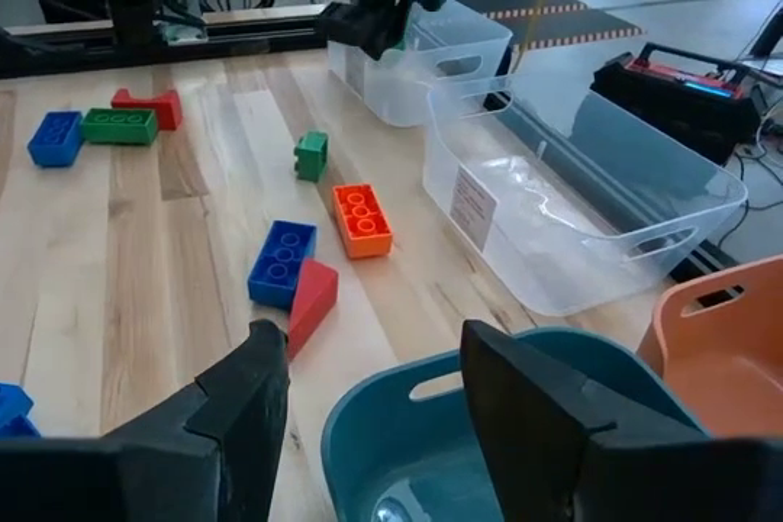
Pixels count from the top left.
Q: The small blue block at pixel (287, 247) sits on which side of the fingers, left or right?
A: Confirmed: left.
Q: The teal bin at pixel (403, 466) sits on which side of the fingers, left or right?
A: Confirmed: right.
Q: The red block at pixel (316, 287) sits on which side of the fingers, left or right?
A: Confirmed: left.
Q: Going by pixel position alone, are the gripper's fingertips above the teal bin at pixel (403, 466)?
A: Yes.
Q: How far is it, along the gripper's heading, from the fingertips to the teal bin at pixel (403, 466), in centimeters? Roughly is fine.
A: The teal bin at pixel (403, 466): 9 cm.
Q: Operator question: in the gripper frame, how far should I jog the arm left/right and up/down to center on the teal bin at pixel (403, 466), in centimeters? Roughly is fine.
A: Aligning the claw with the teal bin at pixel (403, 466) in gripper coordinates takes 3 cm to the right and 12 cm down.
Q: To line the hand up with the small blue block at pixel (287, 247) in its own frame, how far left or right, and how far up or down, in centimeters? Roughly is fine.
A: The gripper should go 4 cm to the left and 5 cm down.
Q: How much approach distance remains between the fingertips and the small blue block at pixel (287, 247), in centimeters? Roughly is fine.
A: About 22 cm, forward only.
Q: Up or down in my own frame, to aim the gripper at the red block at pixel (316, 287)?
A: To aim directly at the red block at pixel (316, 287), the end effector must shift, in its own frame, down.
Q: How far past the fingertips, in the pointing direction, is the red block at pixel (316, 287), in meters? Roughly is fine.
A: Around 0.18 m to go.
